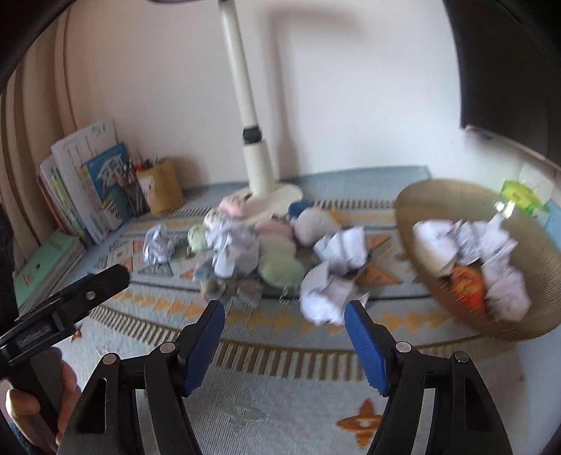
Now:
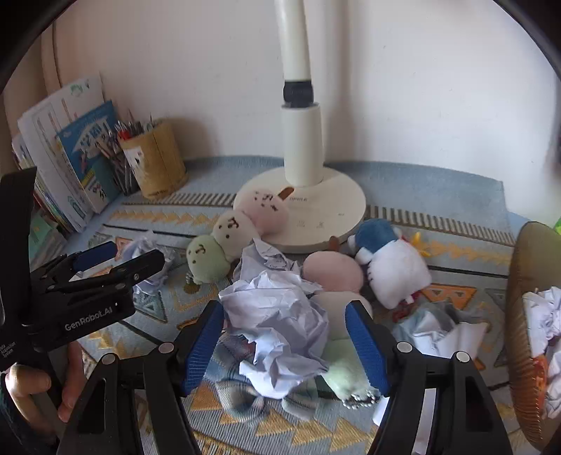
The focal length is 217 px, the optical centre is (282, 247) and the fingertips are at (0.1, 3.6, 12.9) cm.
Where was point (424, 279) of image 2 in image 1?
[332, 227]
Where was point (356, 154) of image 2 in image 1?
[301, 170]
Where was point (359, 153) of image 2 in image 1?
[303, 169]
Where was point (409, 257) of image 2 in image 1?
[318, 214]
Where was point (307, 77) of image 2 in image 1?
[256, 123]
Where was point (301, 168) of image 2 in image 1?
[259, 183]
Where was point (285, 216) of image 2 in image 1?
[247, 210]
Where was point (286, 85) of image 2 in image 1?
[244, 130]
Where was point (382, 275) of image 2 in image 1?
[301, 227]
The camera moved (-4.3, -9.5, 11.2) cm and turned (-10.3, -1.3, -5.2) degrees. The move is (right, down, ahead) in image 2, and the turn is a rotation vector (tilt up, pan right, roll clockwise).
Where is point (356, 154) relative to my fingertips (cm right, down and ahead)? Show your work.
In image 1: (301, 170)
Lens distortion: too large to triangulate
Depth ≈ 28.6 cm
Right of the camera ≈ 10.9 cm
Down from the camera ≈ -13.9 cm
From the fingertips = (right, down, depth) − fingertips = (10.9, -13.9, 28.6) − (0.1, 3.6, 12.9) = (10.8, -17.5, 15.7) cm
Between the fingers? no
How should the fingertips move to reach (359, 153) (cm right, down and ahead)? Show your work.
In image 1: (303, 169)
Lens distortion: too large to triangulate
Depth ≈ 28.3 cm
Right of the camera ≈ 11.4 cm
Down from the camera ≈ -13.9 cm
From the fingertips = (right, down, depth) − fingertips = (11.4, -13.9, 28.3) − (0.1, 3.6, 12.9) = (11.3, -17.5, 15.4) cm
Between the fingers? no
